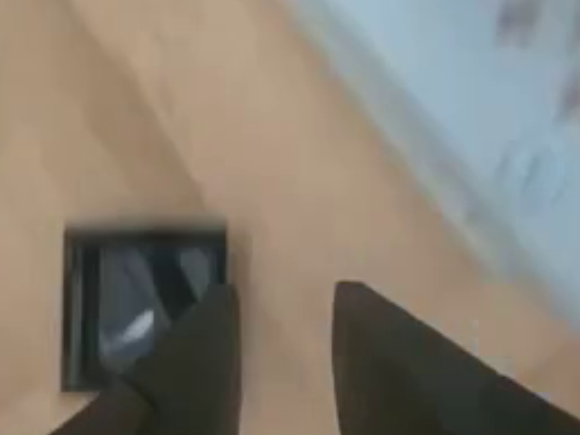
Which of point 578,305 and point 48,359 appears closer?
point 578,305

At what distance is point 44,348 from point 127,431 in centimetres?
23.3

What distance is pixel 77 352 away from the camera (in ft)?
0.871

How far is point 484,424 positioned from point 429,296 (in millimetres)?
190

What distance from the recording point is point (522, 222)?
0.119m

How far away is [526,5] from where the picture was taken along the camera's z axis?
12.1cm

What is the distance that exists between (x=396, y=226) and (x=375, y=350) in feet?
0.563

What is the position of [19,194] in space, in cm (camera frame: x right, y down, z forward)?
(-10.9, -0.9, 28.4)

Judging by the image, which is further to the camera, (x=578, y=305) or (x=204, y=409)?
(x=578, y=305)

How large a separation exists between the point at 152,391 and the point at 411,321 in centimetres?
3.7

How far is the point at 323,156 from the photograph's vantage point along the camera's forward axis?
0.264m

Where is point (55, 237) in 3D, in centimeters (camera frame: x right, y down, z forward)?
(-9.2, 0.8, 28.0)

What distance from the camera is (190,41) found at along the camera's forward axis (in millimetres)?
275

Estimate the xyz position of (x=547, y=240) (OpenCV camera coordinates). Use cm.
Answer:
(4.0, 0.3, 11.9)

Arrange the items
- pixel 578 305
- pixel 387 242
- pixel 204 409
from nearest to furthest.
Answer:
1. pixel 204 409
2. pixel 578 305
3. pixel 387 242

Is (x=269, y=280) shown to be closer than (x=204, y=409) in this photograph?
No

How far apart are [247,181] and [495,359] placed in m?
0.104

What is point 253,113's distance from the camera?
26.9 centimetres

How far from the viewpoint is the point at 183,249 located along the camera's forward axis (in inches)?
10.44

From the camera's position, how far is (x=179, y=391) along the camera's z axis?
0.229 ft

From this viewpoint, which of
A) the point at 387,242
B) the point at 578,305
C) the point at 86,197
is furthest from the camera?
the point at 86,197

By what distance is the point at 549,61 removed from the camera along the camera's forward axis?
0.392 feet

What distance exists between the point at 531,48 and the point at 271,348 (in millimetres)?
167
